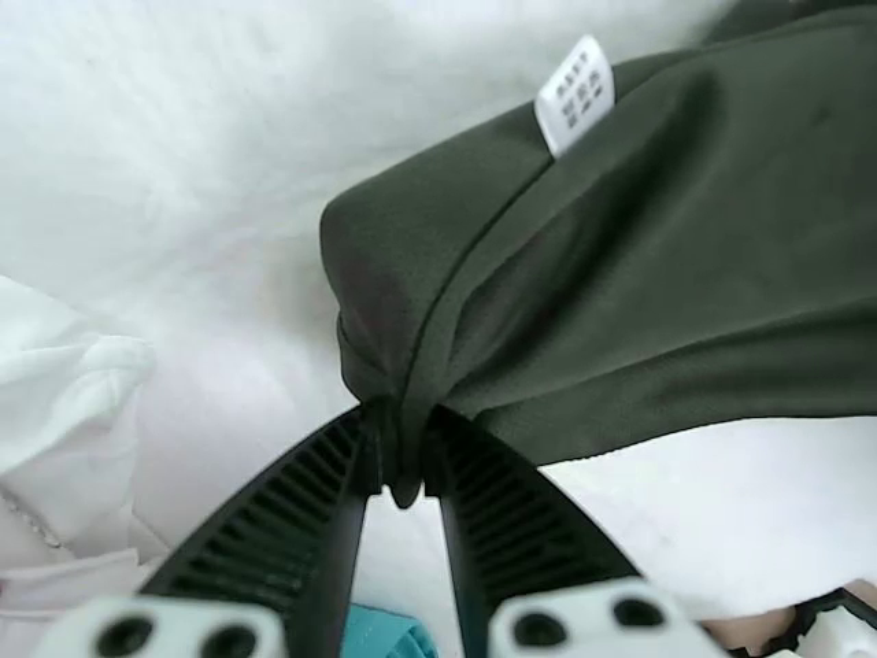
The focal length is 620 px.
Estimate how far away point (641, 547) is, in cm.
21.8
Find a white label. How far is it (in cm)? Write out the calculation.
Location: (576, 93)
Edge pixels: (545, 137), (606, 60)
Size in the image = √((606 − 545)² + (137 − 60)²) = 98 px
Real size ≈ 2.0 cm
Depth = focal length × real size / size in the image = 620 × 2.0 / 98 = 12.7 cm
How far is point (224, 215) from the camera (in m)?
0.156
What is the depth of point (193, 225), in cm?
15.7
